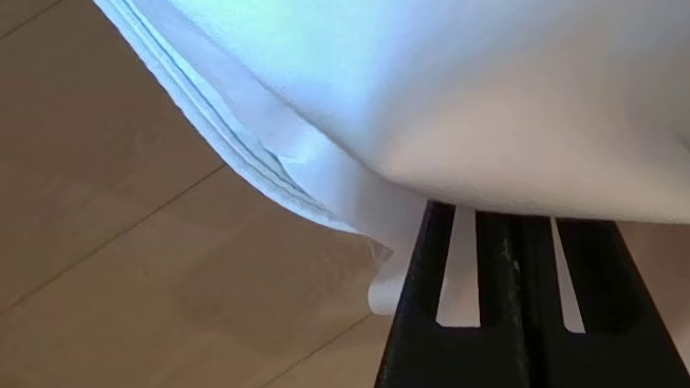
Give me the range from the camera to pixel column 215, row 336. ~0.728 metres
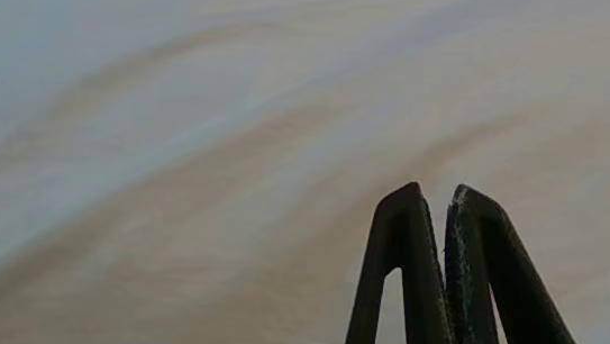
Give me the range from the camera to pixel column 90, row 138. ~0.392 metres
